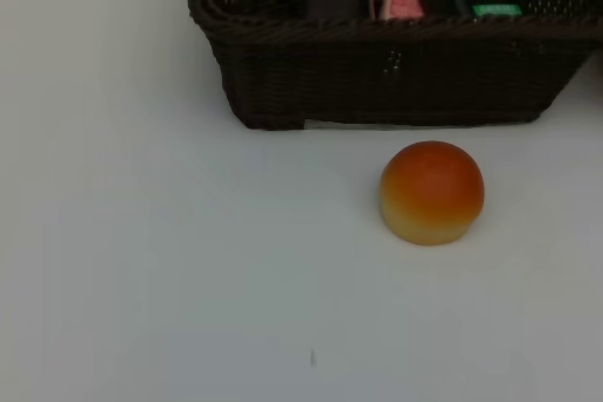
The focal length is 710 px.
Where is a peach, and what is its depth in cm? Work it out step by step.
Pixel: (431, 192)
Edge pixels: (379, 193), (484, 193)
Span in the image = 484 - 379 = 105 px
Physical span ≈ 6.5 cm
Distance = focal length · physical span / span in the image = 710 · 6.5 / 105 = 44.0 cm
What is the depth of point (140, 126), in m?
0.53
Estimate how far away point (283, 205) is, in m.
0.49
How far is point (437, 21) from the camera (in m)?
0.43
